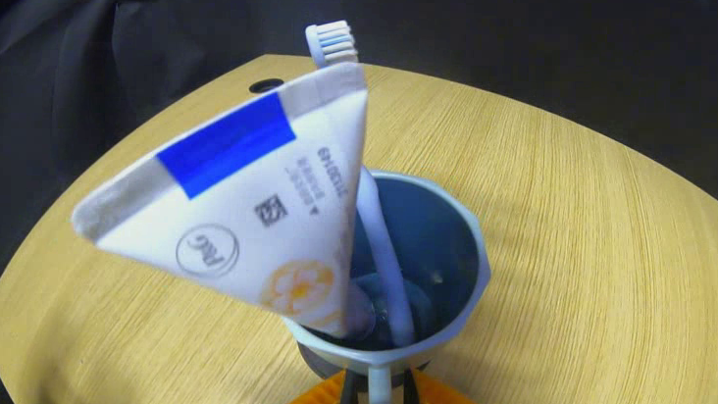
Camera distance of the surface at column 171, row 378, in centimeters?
Approximately 15.1 cm.
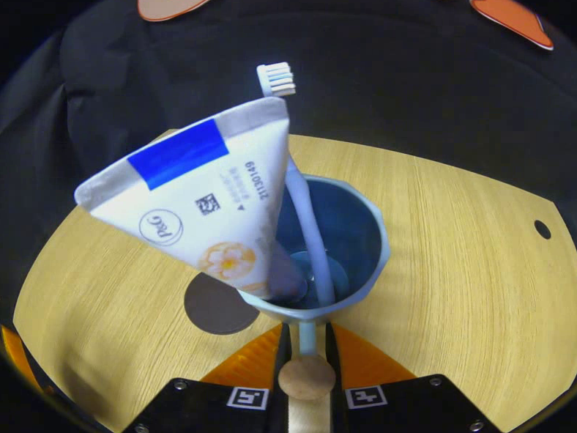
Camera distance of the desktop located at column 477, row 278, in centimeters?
Approximately 18.2 cm.
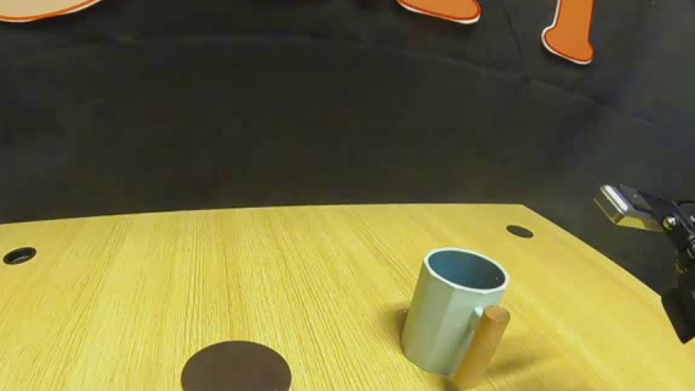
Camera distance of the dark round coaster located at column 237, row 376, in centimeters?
Approximately 24.7 cm.
